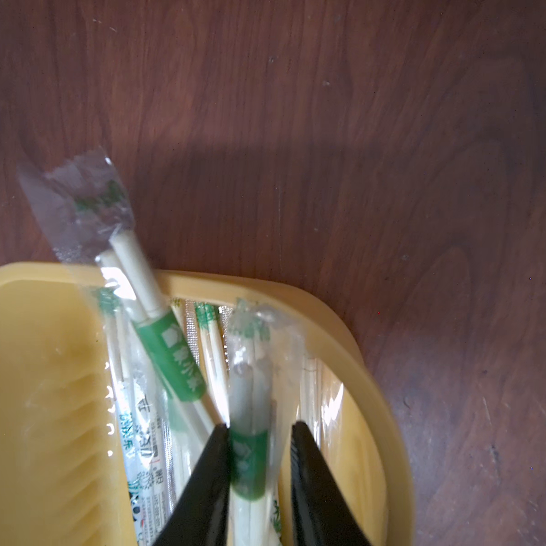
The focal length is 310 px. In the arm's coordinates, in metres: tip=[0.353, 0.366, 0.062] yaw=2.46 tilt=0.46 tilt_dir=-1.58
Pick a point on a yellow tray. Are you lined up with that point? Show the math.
Yellow tray: pixel (42, 482)
Spot straight below the gripper: (268, 444)
Error right in the image ≈ -0.115 m
Error up in the image ≈ -0.049 m
Image right, in the arm's axes = (cos(yaw), sin(yaw)) = (cos(2.46), sin(2.46)) = (-0.777, 0.630)
Image up, in the arm's axes = (-sin(yaw), cos(yaw)) = (-0.630, -0.777)
Move = error right * image right + error up * image up = -0.115 * (-0.777, 0.630) + (-0.049) * (-0.630, -0.777) = (0.120, -0.034) m
Target = tip + move = (0.353, 0.366) + (0.120, -0.034) = (0.473, 0.332) m
Length of the move = sqrt(0.120^2 + (-0.034)^2) = 0.125 m
Lined up (within 0.02 m)? 0.125 >= 0.02, so no
